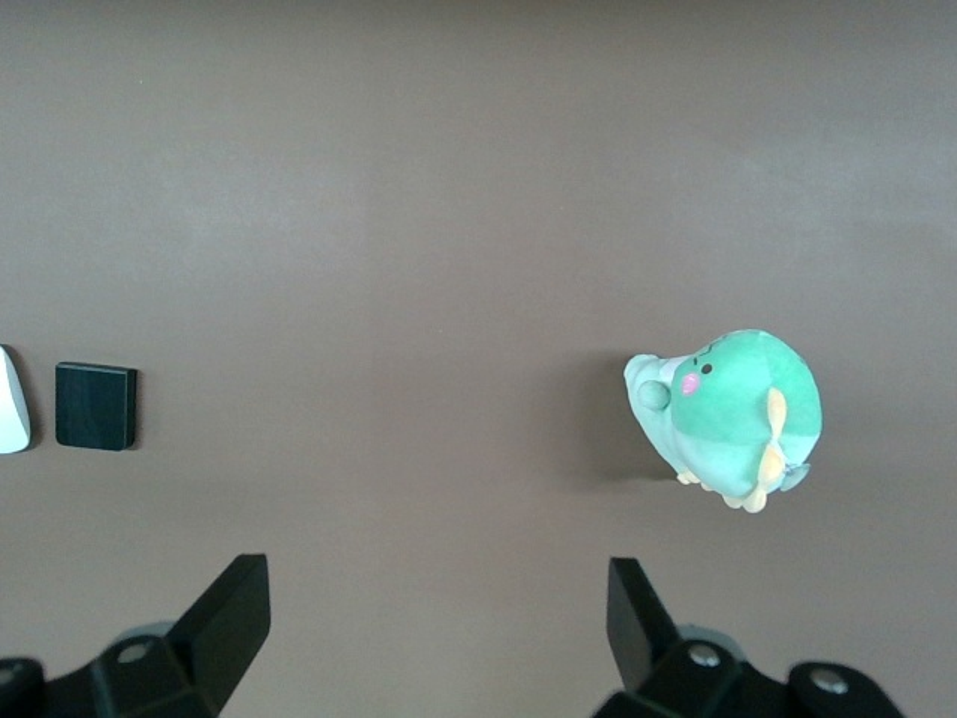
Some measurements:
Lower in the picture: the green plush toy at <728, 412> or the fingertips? the fingertips
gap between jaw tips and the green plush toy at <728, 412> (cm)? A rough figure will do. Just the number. 30
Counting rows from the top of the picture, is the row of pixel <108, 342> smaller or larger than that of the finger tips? smaller
